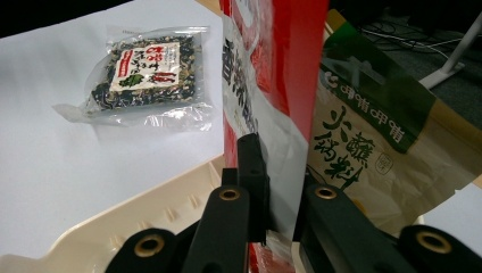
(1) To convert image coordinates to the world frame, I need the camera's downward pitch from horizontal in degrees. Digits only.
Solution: 51
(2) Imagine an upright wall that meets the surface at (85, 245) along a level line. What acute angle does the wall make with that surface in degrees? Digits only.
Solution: 10
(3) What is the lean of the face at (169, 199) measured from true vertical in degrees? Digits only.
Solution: 7
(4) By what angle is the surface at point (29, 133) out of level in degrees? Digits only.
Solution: 0
